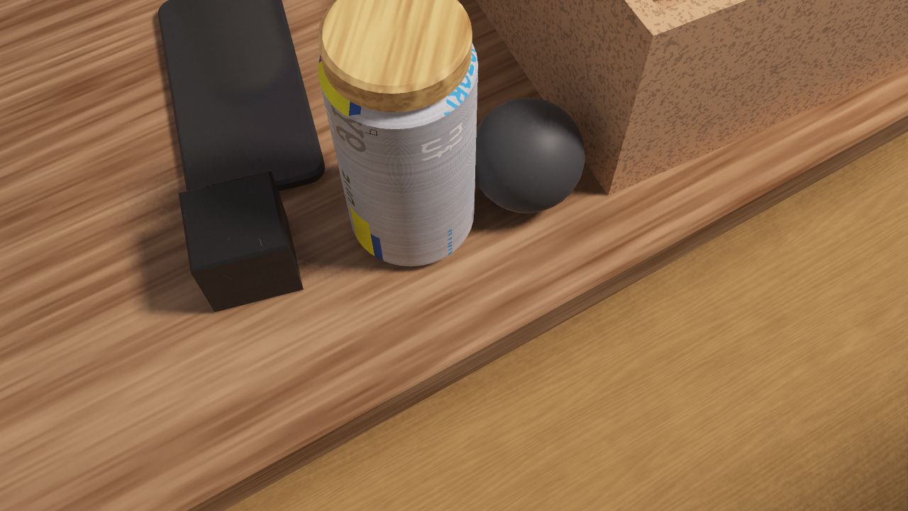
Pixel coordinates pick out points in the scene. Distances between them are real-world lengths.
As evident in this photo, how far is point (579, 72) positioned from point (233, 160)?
0.189m

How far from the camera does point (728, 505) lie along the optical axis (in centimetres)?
126.8

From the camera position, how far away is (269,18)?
1.643 feet

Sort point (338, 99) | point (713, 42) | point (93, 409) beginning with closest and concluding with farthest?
point (338, 99)
point (713, 42)
point (93, 409)

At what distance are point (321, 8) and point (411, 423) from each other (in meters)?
0.918

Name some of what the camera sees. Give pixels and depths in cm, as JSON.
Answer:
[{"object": "cube", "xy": [240, 241], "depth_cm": 38.5}, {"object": "jar", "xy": [403, 122], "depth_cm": 32.3}]

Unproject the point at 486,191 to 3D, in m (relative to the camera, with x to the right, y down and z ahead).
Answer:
(0.016, -0.032, 0.419)

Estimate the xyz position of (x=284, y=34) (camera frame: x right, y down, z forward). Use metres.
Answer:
(-0.100, -0.130, 0.495)

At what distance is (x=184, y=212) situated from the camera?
0.393 metres

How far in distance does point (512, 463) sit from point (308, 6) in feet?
3.068

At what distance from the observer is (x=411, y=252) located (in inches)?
16.11

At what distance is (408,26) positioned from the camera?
32.2cm

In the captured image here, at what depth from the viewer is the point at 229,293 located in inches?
15.91

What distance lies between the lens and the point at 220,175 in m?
0.447

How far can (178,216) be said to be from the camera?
444 millimetres

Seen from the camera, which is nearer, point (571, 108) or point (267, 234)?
point (267, 234)

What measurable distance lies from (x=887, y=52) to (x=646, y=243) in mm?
174
